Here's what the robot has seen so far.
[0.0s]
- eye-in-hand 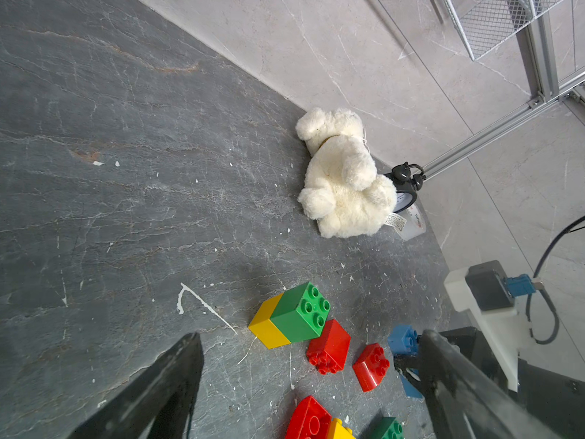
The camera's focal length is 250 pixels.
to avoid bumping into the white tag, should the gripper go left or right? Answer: left
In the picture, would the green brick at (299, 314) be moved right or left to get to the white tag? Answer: right
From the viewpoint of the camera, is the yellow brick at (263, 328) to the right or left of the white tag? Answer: left
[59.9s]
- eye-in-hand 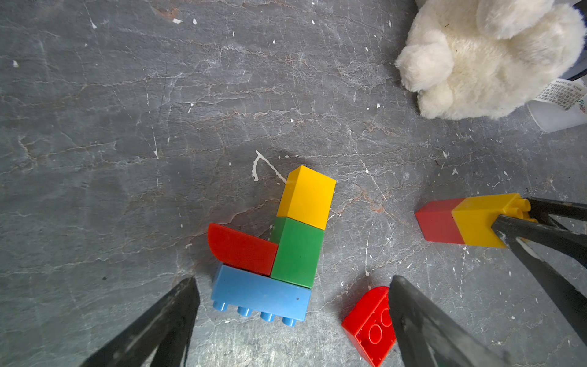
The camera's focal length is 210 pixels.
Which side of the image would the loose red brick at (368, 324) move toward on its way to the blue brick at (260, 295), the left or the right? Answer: left
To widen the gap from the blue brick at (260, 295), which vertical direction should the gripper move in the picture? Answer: up
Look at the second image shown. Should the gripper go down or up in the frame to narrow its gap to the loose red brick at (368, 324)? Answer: down
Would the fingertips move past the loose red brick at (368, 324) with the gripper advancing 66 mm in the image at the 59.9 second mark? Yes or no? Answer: yes
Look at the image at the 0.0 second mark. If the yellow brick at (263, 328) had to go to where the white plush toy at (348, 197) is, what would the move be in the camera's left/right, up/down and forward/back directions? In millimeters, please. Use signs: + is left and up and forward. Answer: (-105, 126, 142)
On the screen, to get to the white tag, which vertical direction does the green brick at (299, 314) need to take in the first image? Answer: up
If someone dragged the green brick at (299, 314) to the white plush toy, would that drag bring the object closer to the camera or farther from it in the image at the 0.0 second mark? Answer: farther
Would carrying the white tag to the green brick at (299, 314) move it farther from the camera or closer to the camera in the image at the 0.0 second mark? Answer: closer
